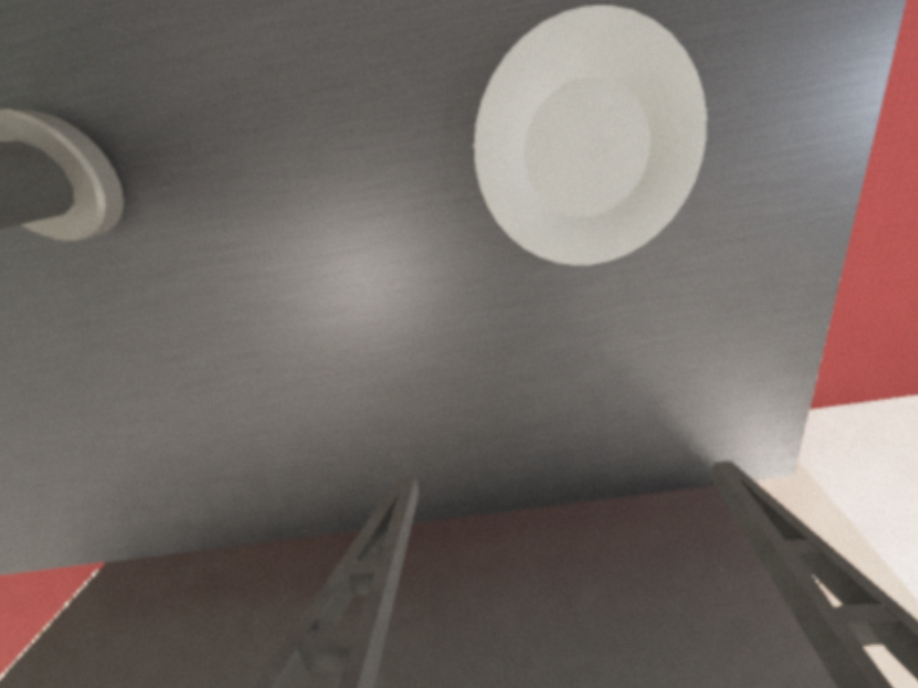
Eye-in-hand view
In the gripper's frame, where vertically is the plate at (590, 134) compared with the gripper's line of pointing (centimeters)? Positive means up. Answer: 6.9
How much more forward travel do the fingers need to be level with the plate (centimeters)? Answer: 28.1
Please report the distance between the fingertips and point (362, 294). Report lengths in centimeters. Answer: 33.0
How much more must the gripper move forward for its fingers to be level with point (362, 44) (centimeters)? Answer: 28.4
How far to the left or right of where the gripper is pointing is the plate (centimeters)? Use signs: + is right. Answer: 5.4
Please report the left/right offset of point (362, 44) from the gripper. Report lengths in centimeters. Use signs: + is right. Answer: -10.7
